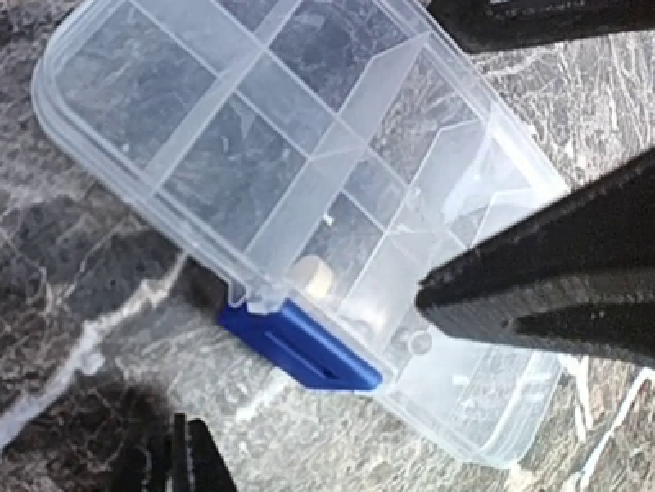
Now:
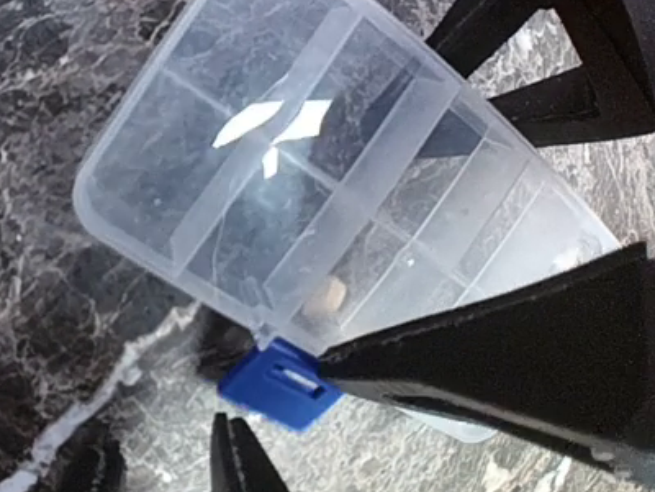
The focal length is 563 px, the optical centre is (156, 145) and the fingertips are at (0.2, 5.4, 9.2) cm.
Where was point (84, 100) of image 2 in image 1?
[38, 28]
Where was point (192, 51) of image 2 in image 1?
out of view
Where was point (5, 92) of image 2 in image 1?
out of view
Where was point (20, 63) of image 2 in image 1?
out of view
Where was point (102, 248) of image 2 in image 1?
[55, 204]
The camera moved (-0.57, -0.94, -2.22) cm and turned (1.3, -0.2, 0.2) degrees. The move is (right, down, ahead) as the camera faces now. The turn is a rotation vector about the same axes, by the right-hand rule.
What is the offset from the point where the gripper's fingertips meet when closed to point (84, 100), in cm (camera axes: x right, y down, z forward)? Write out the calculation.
Same point in image 1: (38, 28)
Lens distortion: small
With the camera's turn undone = (38, 28) rotated by (-1.3, 0.2, -0.2) degrees = (40, 42)
Disparity in y = 42 - 100 = -58 px
Pixels from centre = 42 - 145 = -103 px
Depth = (focal length · move down - pixels from centre · move ahead) / disparity = (563 · (-0.94) - (-103) · (-2.22)) / (-58) = (-529.22 - 228.66) / (-58) = -757.88 / (-58) = 13.1 cm
Right of the camera = (x - centre x) · depth / focal length = (84 - 156) · 13.1 / 563 = -1.7 cm
Down from the camera = (y - centre y) · depth / focal length = (100 - 145) · 13.1 / 563 = -1.0 cm
Offset = (right, down, depth) - fingertips = (-1.7, -1.0, 13.1) - (0.2, 5.4, 9.2) = (-1.9, -6.4, 3.9) cm
Between the fingers? no
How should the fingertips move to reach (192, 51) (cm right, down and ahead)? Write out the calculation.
Same point in image 1: out of view, so can't triangulate
Depth by eye ≈ 10.5 cm
Right of the camera = (x - centre x) · depth / focal length = (192 - 156) · 10.5 / 563 = 0.7 cm
Down from the camera = (y - centre y) · depth / focal length = (51 - 145) · 10.5 / 563 = -1.8 cm
Offset = (right, down, depth) - fingertips = (0.7, -1.8, 10.5) - (0.2, 5.4, 9.2) = (0.5, -7.2, 1.3) cm
Between the fingers? no
